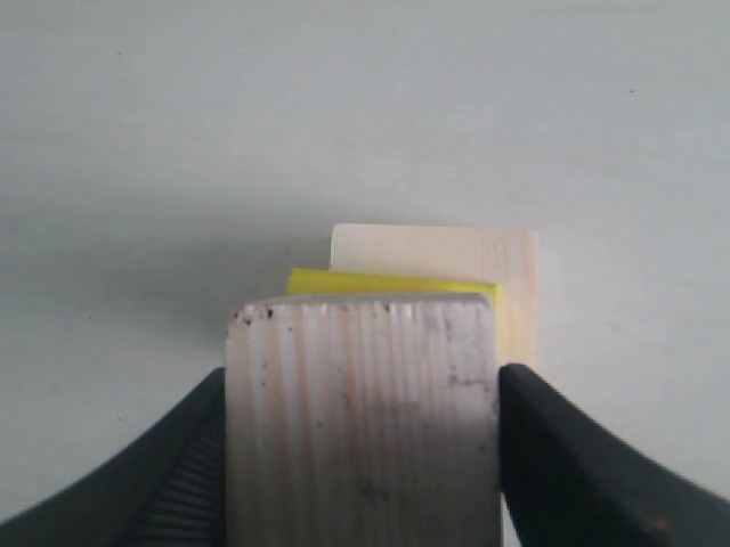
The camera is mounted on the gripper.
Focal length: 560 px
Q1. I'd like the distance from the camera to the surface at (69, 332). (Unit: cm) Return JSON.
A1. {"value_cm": 35.8}

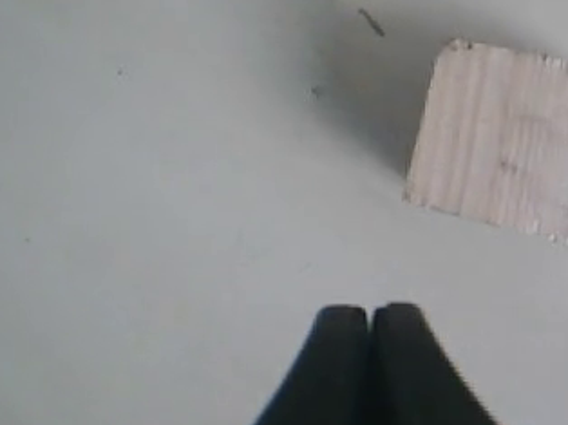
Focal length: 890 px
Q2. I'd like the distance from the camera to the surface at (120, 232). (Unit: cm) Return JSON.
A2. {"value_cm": 36.3}

